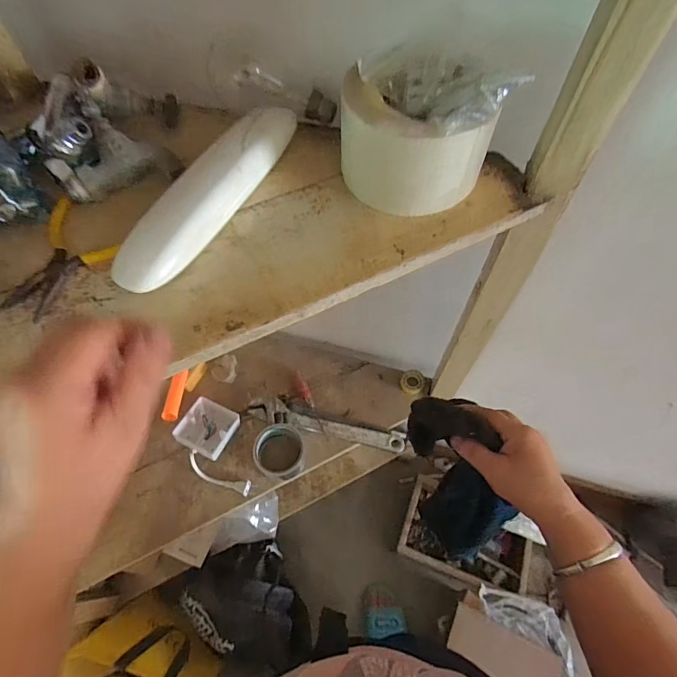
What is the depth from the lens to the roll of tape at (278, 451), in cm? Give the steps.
Opposite edges: (277, 424), (277, 478)
Actual span parallel to the image plane ≈ 9.7 cm
Apparent span = 478 − 424 = 54 px
Focal length ≈ 410 px
Distance = focal length × actual span ÷ apparent span = 410 × 9.7 ÷ 54 = 73.6 cm
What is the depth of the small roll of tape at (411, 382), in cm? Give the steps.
Opposite edges: (399, 382), (426, 382)
Actual span parallel to the image plane ≈ 5.1 cm
Apparent span = 426 − 399 = 27 px
Distance = focal length × actual span ÷ apparent span = 410 × 5.1 ÷ 27 = 77.4 cm
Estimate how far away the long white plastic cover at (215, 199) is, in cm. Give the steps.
Opposite edges: (287, 109), (121, 288)
Actual span parallel to the image plane ≈ 19.8 cm
Apparent span = √((287 − 121)² + (288 − 109)²) = 244 px
Distance = focal length × actual span ÷ apparent span = 410 × 19.8 ÷ 244 = 33.3 cm
